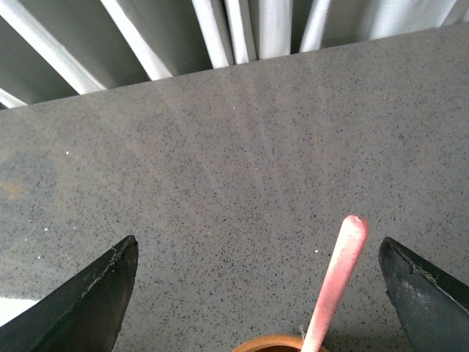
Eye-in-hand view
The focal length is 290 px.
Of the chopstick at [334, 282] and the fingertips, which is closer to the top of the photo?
The fingertips.
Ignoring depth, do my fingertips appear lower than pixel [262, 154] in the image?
Yes.
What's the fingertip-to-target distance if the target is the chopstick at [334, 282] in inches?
About 1.1 inches.
